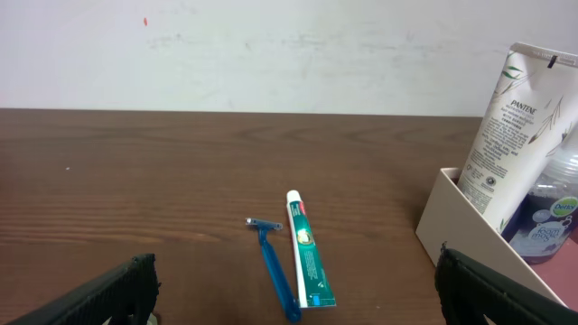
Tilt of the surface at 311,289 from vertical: 80 degrees
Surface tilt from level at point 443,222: 88 degrees
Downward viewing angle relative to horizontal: 33 degrees
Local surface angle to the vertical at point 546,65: 9 degrees
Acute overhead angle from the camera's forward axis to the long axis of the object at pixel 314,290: 11 degrees
